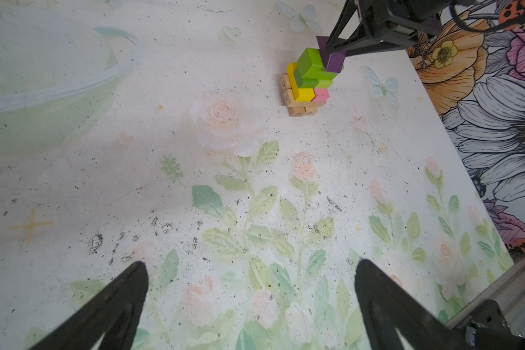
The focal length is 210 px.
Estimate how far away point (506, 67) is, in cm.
49.0
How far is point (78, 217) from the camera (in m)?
0.23
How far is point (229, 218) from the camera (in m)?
0.28
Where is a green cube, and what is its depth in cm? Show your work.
Location: (310, 64)
Edge pixels: (302, 53), (323, 79)
Apparent size = √((323 - 302)² + (79 - 53)²) = 33 px
True size ≈ 5.1 cm
Depth = focal length · true size / apparent size = 210 · 5.1 / 33 = 32.5 cm
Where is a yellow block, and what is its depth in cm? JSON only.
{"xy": [304, 94], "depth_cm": 34.3}
